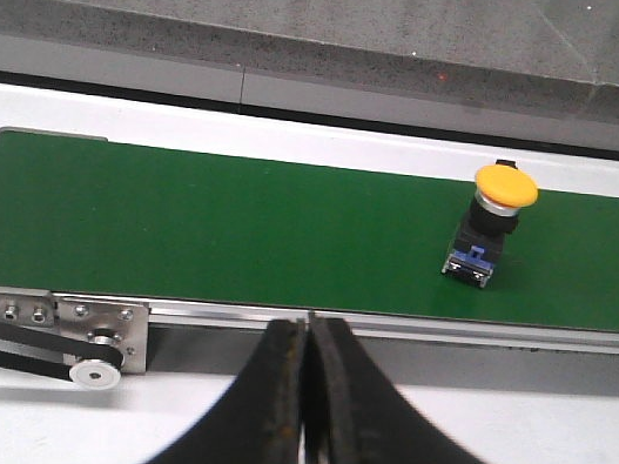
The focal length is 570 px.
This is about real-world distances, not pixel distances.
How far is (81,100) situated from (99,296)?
1.095ft

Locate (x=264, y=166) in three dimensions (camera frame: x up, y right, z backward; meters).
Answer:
(0.051, -0.035, -0.446)

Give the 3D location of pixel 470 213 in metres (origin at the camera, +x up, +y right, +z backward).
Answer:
(0.012, 0.104, -0.374)

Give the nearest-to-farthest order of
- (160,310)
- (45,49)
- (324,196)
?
(160,310) < (324,196) < (45,49)

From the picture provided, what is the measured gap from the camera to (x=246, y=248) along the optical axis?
0.375 metres

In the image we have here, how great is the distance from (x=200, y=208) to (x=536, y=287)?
0.235 meters

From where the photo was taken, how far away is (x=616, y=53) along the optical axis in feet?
2.255

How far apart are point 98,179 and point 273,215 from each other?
124mm

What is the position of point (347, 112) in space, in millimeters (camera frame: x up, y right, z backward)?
(133, 42, -637)

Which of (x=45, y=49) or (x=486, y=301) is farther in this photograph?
(x=45, y=49)

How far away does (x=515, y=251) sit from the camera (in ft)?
1.377

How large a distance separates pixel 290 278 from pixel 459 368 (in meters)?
0.154

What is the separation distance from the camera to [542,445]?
38.8 cm

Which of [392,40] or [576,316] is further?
[392,40]

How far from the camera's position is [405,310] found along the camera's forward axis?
1.179 feet

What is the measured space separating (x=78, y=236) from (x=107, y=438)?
0.399 ft

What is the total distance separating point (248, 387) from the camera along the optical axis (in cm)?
8.9

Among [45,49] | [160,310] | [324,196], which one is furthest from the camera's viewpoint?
[45,49]

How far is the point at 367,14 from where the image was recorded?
25.62 inches

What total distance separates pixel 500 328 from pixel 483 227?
65mm

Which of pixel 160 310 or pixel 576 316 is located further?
pixel 576 316

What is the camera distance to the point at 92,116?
572mm

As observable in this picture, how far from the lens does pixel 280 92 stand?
2.026ft
